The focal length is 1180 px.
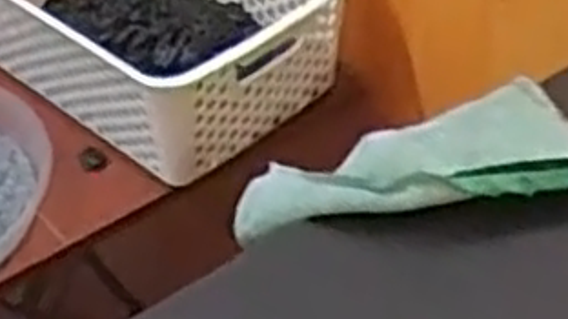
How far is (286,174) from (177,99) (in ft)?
0.831

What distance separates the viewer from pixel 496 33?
81.1cm

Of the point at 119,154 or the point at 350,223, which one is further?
the point at 119,154

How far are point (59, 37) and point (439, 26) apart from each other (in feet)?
0.912

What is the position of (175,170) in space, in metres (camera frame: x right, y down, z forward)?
(-0.079, 0.008, 0.858)

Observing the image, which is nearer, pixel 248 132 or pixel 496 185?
pixel 496 185

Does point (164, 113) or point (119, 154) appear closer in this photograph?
point (164, 113)

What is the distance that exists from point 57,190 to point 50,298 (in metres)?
0.169

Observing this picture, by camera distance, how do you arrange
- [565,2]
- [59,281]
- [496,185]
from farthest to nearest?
[59,281]
[565,2]
[496,185]

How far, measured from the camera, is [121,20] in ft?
3.152

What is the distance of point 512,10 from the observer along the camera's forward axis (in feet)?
2.597

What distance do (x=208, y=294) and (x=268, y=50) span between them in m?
0.369

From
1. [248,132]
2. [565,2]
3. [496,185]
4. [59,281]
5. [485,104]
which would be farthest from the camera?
[59,281]

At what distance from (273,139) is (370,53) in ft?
0.360

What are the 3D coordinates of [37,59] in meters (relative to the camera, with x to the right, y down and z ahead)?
(-0.199, -0.081, 0.936)

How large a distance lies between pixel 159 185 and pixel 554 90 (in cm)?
37.1

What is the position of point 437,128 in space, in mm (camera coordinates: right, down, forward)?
(75, -15, 584)

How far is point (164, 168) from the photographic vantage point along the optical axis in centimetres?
85.6

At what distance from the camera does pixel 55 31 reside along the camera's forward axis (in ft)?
2.823

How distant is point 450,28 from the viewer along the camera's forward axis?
0.843 m

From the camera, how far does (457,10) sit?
0.831 metres

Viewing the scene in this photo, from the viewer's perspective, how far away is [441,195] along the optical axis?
53.2cm

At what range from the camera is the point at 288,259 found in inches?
20.48
